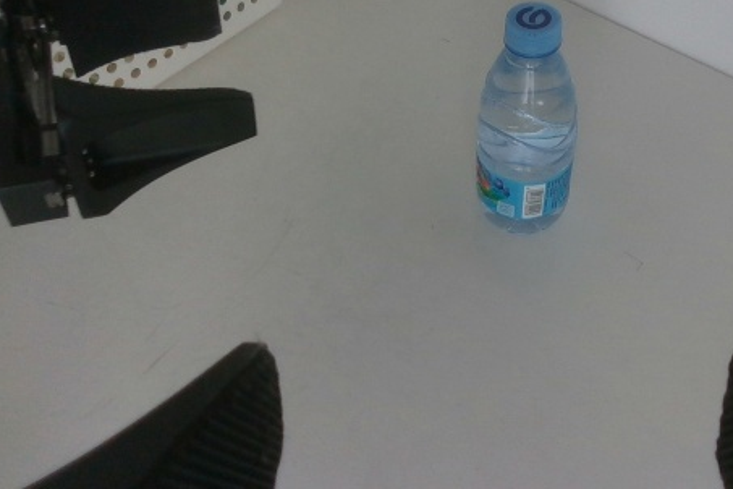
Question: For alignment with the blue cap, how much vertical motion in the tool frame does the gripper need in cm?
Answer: 1.1 up

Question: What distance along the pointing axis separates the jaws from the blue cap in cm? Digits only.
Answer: 30.8

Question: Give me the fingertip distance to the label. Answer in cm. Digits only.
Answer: 36.3

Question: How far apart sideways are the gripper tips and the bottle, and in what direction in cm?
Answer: 2.9 to the right

